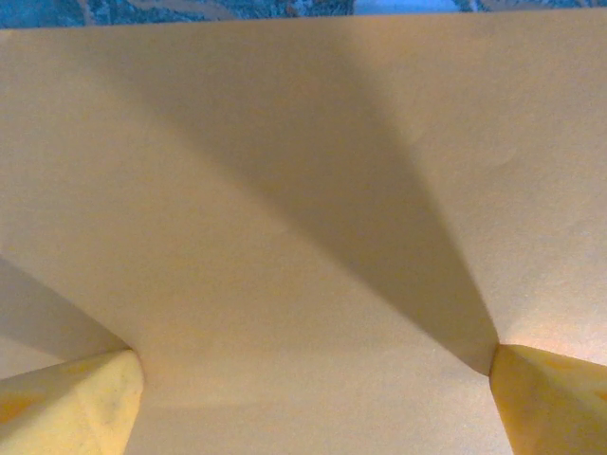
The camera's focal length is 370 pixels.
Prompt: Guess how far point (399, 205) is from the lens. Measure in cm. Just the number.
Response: 7.6

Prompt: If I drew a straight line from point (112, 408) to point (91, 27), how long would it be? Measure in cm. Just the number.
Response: 7.7

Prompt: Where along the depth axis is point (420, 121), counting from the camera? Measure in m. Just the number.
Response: 0.069

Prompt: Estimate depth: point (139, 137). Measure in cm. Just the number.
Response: 7.0

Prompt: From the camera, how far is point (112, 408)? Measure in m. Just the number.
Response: 0.082

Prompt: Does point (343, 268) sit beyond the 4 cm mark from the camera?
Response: yep

